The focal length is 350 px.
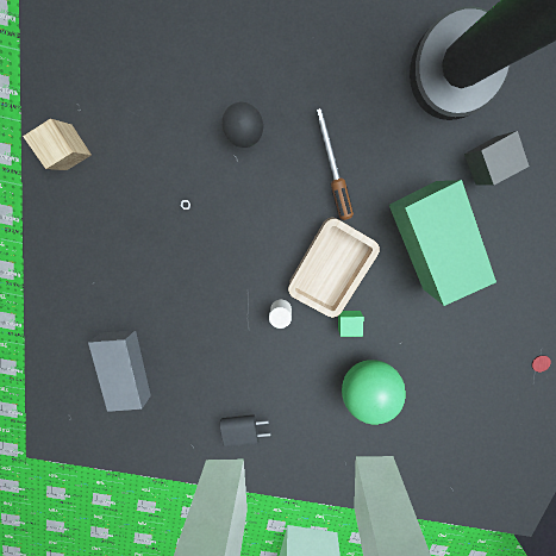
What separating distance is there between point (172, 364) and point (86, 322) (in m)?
0.11

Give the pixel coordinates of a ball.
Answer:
[373, 392]

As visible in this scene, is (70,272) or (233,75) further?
(70,272)

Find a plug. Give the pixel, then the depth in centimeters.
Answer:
(241, 431), 44.0 centimeters

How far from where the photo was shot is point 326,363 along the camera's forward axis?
17.03 inches

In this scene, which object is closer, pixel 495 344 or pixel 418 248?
pixel 418 248

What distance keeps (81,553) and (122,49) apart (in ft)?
7.22

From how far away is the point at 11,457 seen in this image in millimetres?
1571

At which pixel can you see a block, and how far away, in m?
[350,324], 0.396 m

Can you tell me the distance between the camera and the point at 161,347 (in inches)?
17.18

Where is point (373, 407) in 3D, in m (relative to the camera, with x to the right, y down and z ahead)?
(0.102, 0.139, 0.365)

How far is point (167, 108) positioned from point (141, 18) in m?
0.08

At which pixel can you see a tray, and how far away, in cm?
(332, 267), 40.0 cm

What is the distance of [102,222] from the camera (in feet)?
1.32

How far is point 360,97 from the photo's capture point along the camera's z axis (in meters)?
0.36

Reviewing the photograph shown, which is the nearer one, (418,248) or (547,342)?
(418,248)

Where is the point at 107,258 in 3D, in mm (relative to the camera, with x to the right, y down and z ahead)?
(-191, -20, 412)

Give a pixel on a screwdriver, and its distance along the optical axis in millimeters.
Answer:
[337, 182], 365 millimeters

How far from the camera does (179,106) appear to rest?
370mm

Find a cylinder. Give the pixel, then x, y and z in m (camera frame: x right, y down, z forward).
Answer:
(280, 313), at (0.003, 0.040, 0.387)

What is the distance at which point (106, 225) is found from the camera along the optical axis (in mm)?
403

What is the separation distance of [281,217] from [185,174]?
110 mm

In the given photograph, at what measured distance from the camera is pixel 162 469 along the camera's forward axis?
48.2 cm
